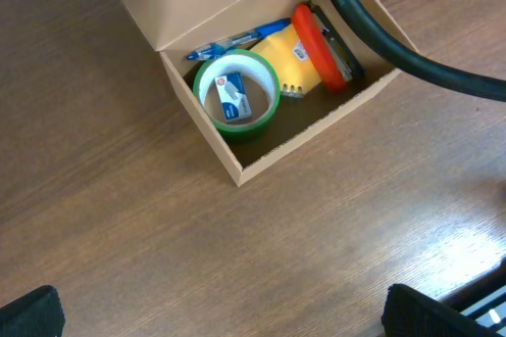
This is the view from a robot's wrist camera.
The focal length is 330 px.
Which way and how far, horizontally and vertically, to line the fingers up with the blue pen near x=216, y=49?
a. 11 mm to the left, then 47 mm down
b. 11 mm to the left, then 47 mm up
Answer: b.
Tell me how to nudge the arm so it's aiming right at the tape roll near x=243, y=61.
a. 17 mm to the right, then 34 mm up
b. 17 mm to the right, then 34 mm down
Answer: a.
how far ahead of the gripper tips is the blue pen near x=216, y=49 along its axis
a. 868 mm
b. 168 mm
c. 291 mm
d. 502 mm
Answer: c.
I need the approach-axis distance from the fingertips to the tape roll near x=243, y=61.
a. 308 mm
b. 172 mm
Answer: a.
